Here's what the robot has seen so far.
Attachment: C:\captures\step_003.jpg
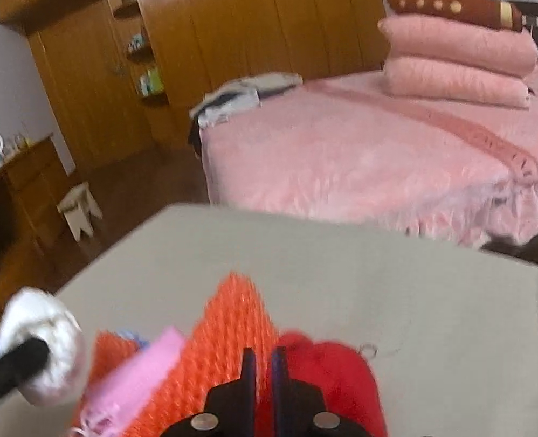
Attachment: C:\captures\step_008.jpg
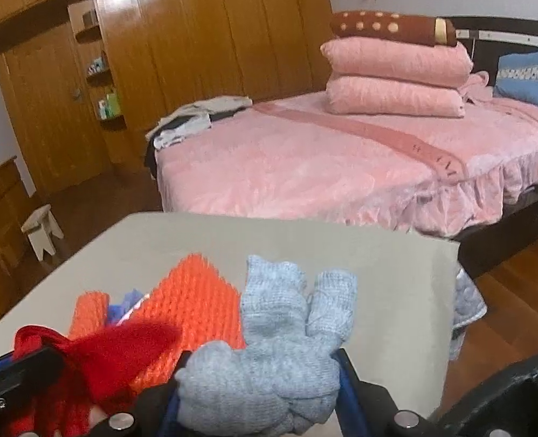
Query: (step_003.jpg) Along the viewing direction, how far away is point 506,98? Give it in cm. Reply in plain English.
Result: About 92.8 centimeters from the camera.
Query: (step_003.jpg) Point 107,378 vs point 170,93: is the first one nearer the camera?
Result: yes
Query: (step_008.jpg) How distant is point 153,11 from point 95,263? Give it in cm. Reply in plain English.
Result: Roughly 298.4 centimeters in a straight line.
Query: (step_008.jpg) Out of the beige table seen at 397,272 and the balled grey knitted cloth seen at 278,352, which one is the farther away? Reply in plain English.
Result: Looks like the beige table.
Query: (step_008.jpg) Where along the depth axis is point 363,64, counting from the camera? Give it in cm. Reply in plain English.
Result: Somewhere near 121.8 centimeters.
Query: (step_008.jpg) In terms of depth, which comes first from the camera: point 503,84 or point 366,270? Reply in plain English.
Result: Point 366,270, it seems.
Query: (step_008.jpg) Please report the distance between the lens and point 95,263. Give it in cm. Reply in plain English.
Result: It's about 48.9 centimeters away.
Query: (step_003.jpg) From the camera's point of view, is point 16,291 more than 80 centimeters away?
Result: yes
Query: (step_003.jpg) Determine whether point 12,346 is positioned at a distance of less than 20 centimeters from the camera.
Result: yes
